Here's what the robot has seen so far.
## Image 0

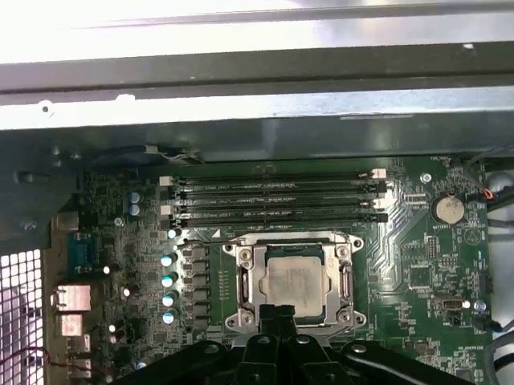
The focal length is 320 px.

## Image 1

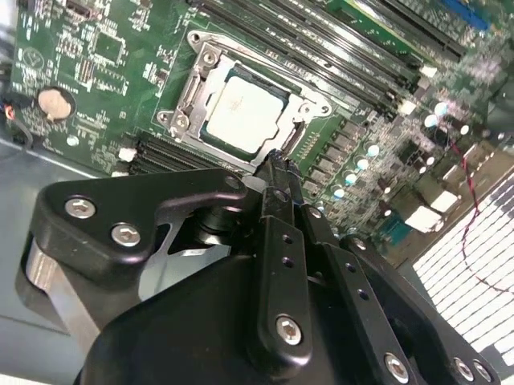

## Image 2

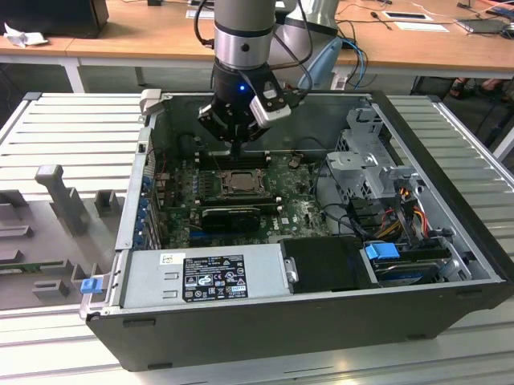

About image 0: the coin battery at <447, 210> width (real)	2.3 cm
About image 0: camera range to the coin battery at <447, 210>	22.6 cm
